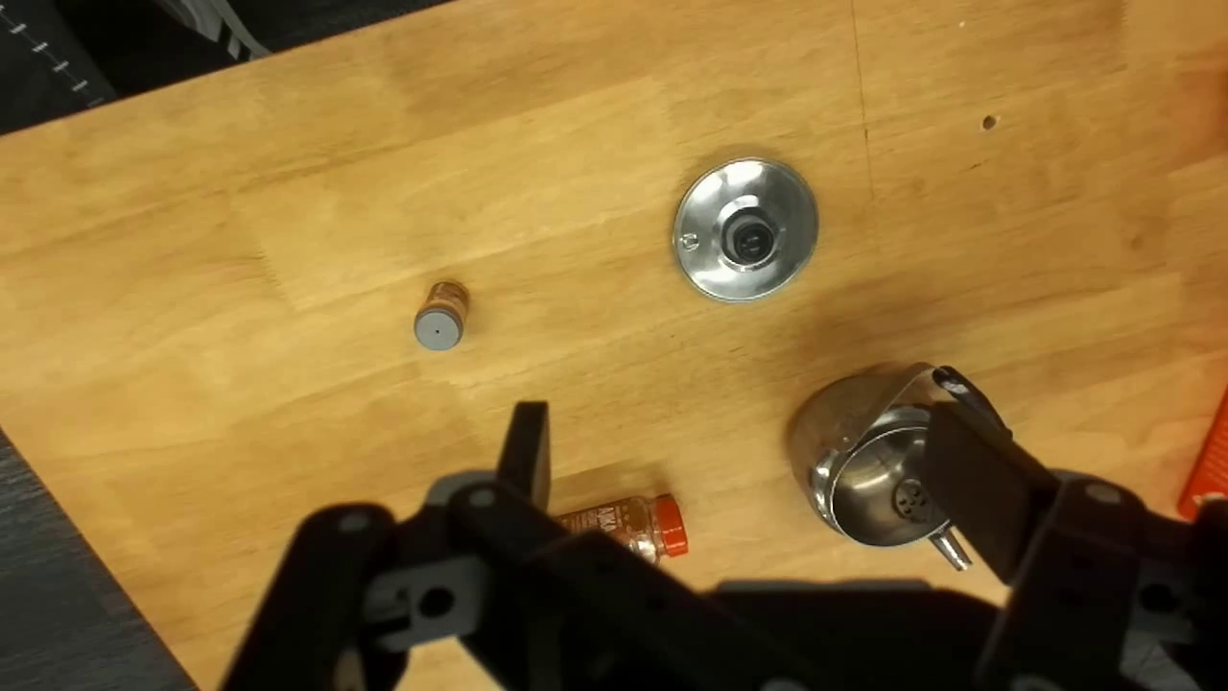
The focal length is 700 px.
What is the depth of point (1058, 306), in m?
0.50
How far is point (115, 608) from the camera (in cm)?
142.7
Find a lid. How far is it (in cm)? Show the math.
Position in the image: (672, 526)
Endpoints: (663, 494), (678, 555)
Apparent size = sqrt((678 - 663)**2 + (555 - 494)**2) = 63 px
True size ~ 4.6 cm
Distance = focal length * true size / apparent size = 700 * 4.6 / 63 = 51.1 cm
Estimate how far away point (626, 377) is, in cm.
49.7
